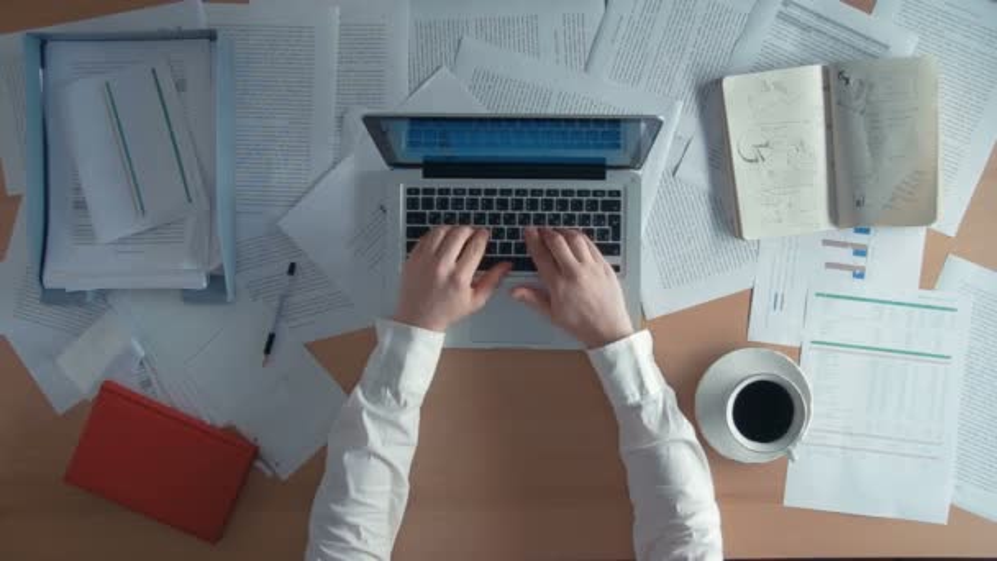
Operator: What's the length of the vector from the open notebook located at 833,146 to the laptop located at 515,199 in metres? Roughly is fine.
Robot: 0.4 metres
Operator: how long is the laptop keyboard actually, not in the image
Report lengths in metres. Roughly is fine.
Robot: 0.3 metres
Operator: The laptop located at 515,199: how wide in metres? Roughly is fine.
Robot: 0.3 metres
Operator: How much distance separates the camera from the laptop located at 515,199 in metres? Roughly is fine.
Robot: 1.3 metres
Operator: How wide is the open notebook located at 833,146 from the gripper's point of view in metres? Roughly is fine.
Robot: 0.3 metres
